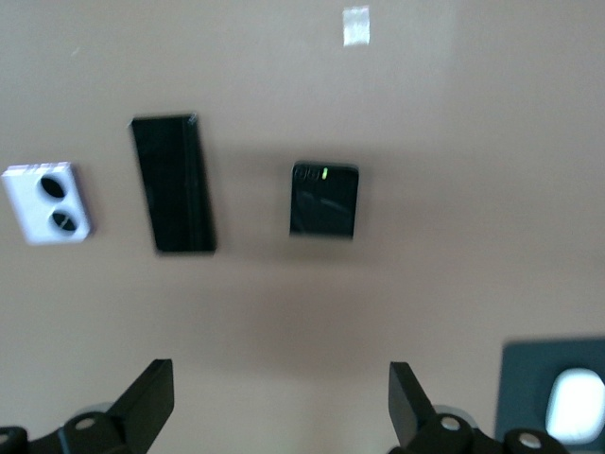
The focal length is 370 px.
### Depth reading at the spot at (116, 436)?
about 3.9 inches

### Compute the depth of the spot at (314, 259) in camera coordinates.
about 17.1 inches

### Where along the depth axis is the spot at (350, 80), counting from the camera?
about 14.3 inches

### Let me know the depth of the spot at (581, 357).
about 18.1 inches

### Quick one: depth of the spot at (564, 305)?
about 17.2 inches

